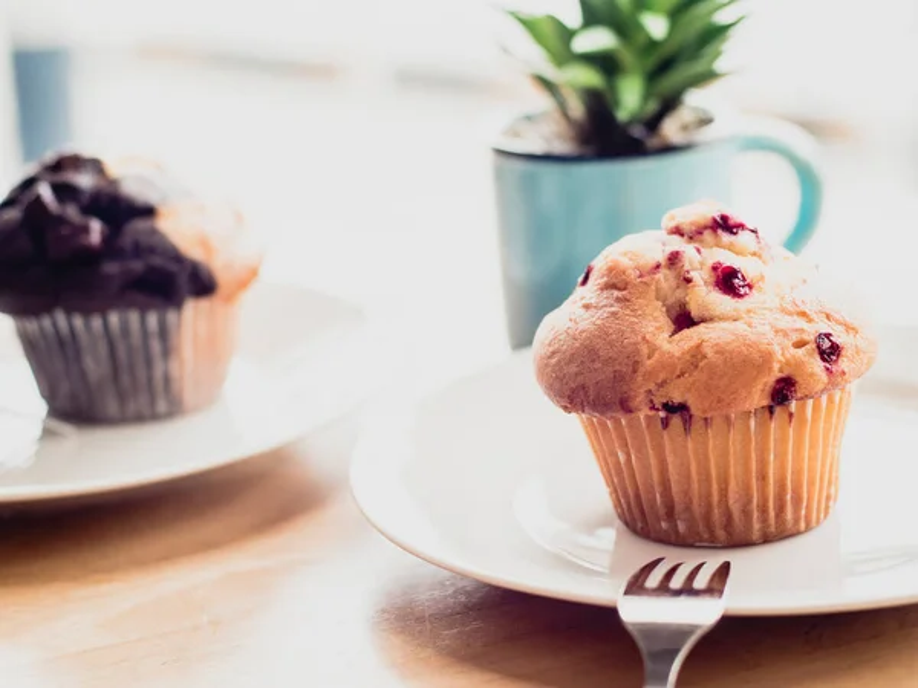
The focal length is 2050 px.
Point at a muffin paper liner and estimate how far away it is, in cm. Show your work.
Pixel: (724, 471)
Endpoints: (605, 477), (837, 462)
Apparent size = √((837 − 605)² + (477 − 462)²) = 232 px
Physical size ≈ 6.2 cm
Distance = focal length × physical size / apparent size = 2050 × 6.2 / 232 = 54.8 cm
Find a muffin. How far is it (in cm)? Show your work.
Pixel: (707, 379)
Endpoints: (631, 236), (784, 535)
Apparent size = √((784 − 631)² + (535 − 236)²) = 336 px
Physical size ≈ 8.9 cm
Distance = focal length × physical size / apparent size = 2050 × 8.9 / 336 = 54.3 cm
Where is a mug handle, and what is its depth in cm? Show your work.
Pixel: (800, 164)
Endpoints: (770, 118), (814, 231)
Apparent size = √((814 − 770)² + (231 − 118)²) = 121 px
Physical size ≈ 4.1 cm
Distance = focal length × physical size / apparent size = 2050 × 4.1 / 121 = 69.5 cm
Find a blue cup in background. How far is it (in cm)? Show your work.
Pixel: (617, 208)
Endpoints: (501, 248), (816, 144)
Apparent size = √((816 − 501)² + (248 − 144)²) = 332 px
Physical size ≈ 11.0 cm
Distance = focal length × physical size / apparent size = 2050 × 11.0 / 332 = 67.9 cm
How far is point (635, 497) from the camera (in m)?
0.55
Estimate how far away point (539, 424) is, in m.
0.63
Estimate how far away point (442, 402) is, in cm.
63.3
